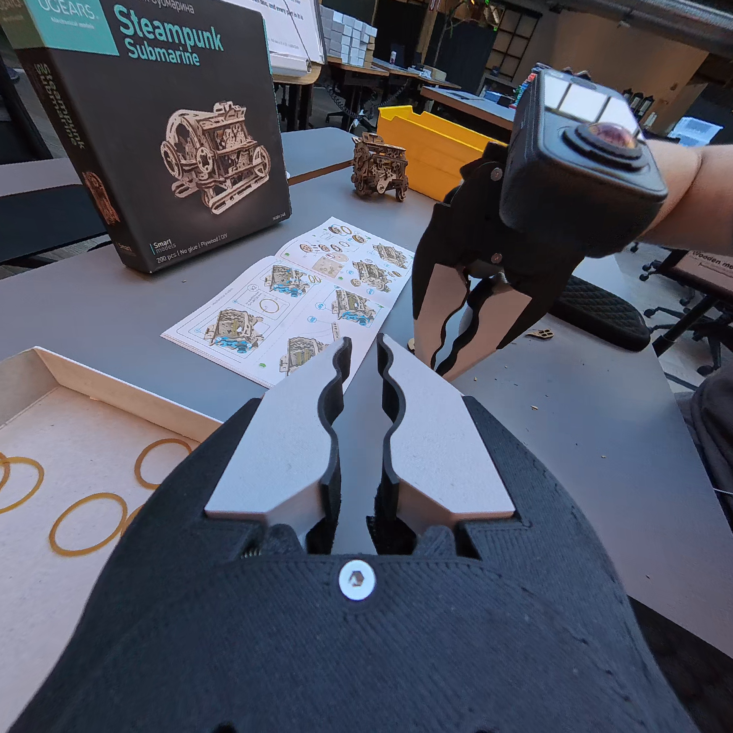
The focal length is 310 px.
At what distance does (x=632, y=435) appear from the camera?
294mm

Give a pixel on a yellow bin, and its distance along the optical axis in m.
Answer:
(432, 146), 0.560 m

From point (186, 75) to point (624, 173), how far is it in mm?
308

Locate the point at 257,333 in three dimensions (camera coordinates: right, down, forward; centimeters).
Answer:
(-9.1, -2.8, 25.7)

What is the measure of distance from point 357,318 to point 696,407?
0.399m

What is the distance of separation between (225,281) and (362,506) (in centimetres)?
23.3

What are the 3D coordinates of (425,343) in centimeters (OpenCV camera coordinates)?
(4.2, -1.7, 22.1)

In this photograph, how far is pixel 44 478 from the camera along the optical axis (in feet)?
0.504

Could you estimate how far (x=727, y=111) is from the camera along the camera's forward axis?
4.540m

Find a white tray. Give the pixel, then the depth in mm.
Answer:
(119, 393), 171 mm

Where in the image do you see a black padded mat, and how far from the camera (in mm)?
(599, 313), 412 mm

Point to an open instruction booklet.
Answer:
(293, 301)

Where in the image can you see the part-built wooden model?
[378, 170]

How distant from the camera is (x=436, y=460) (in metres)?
0.075

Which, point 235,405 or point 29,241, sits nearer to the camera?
point 235,405

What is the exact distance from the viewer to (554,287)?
0.611 ft

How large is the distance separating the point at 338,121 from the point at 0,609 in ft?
17.189

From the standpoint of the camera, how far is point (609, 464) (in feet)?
0.857

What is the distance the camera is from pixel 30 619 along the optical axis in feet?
0.402

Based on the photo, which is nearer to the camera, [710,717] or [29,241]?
[710,717]

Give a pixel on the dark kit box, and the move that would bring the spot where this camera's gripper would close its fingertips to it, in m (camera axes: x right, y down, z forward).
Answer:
[159, 131], offset (-0.155, -0.162, 0.078)

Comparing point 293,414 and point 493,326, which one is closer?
point 293,414

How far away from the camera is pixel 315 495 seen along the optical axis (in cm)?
7.0
